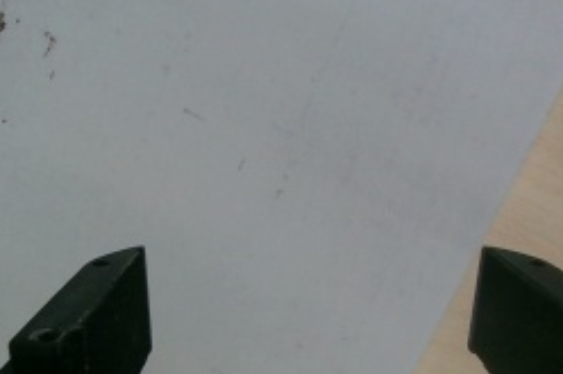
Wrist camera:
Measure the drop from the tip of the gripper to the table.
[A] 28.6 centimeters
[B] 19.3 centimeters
[B]
